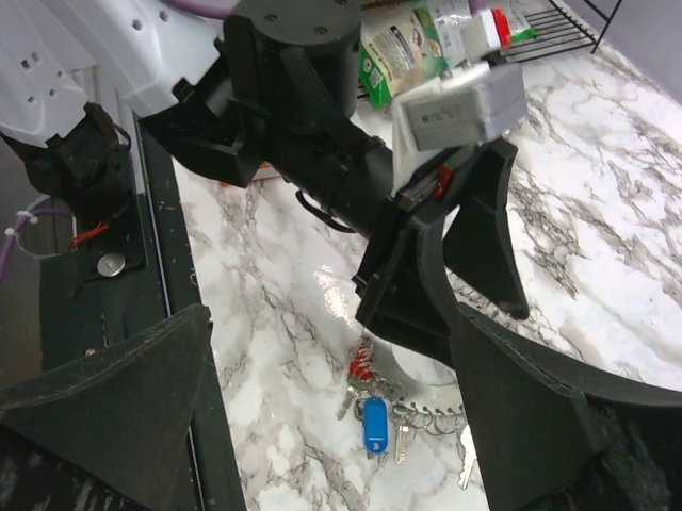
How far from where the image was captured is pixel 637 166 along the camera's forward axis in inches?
21.26

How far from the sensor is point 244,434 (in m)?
0.380

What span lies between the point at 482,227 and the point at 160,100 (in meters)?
0.216

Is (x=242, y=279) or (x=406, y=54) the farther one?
(x=406, y=54)

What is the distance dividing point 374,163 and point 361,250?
0.775 feet

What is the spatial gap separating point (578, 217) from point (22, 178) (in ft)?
2.292

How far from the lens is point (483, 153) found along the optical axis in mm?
244

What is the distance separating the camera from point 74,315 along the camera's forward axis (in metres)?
0.437

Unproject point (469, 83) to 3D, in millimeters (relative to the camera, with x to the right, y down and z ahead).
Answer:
(51, -70, 168)

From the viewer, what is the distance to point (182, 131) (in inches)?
10.58

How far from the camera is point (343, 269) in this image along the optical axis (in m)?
0.466

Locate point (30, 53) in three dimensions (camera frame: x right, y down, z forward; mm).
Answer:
(-245, -160, 324)

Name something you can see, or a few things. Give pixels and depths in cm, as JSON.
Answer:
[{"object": "blue key", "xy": [373, 422], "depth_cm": 37.5}, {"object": "red key", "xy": [359, 367], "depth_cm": 40.6}]

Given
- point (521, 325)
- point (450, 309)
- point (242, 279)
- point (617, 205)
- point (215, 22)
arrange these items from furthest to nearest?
point (617, 205)
point (242, 279)
point (521, 325)
point (215, 22)
point (450, 309)

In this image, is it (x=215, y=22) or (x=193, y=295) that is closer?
(x=215, y=22)

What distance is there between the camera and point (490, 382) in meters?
0.107

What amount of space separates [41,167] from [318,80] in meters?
0.325

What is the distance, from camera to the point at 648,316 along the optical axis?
0.435m
